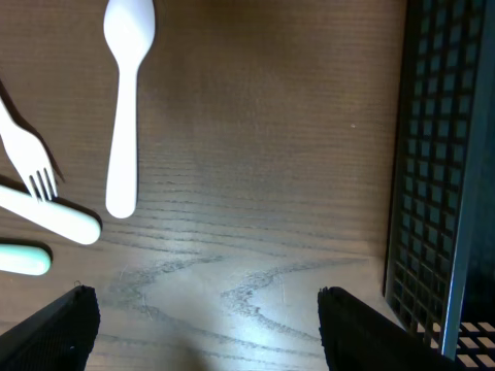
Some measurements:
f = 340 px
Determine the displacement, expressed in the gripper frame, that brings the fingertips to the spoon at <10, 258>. left by 0.145 m, then down by 0.086 m, then forward by 0.129 m
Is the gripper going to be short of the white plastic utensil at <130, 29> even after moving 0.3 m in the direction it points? no
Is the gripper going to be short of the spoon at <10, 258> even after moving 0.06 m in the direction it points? yes
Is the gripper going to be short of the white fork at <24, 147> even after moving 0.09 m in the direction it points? yes
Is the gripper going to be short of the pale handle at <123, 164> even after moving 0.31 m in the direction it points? no
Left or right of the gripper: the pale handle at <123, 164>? left
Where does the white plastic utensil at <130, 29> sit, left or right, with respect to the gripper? left
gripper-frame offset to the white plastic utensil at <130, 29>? left by 0.048 m, then up by 0.068 m, then forward by 0.169 m
